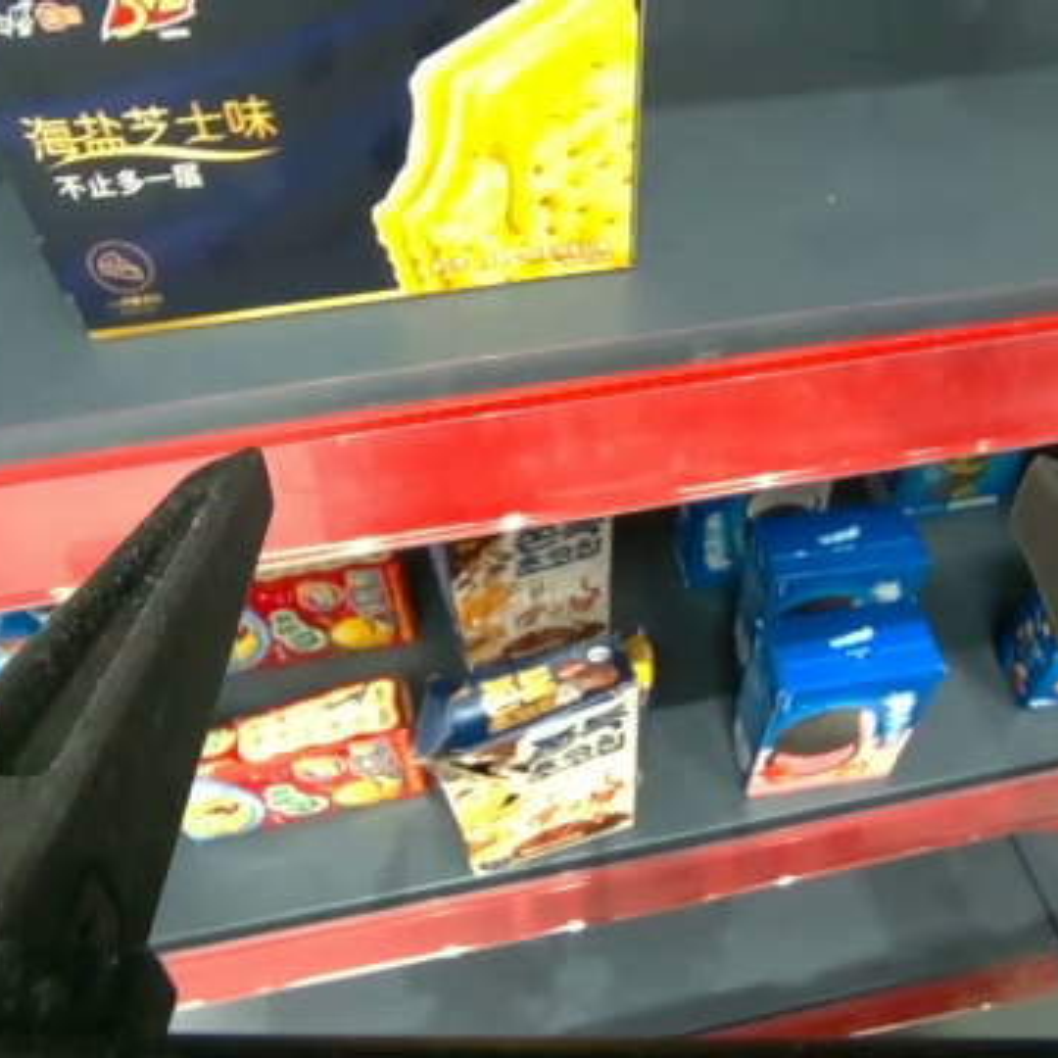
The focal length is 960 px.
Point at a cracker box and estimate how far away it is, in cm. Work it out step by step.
Pixel: (333, 163)
Opposite edges: (7, 168), (636, 168)
Apparent size = 636 - 7 = 629 px
Actual size ~ 16.0 cm
Distance from the camera = focal length * actual size / apparent size = 960 * 16.0 / 629 = 24.4 cm
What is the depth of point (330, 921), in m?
0.557
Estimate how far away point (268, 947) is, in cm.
55.7
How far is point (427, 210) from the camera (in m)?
0.264
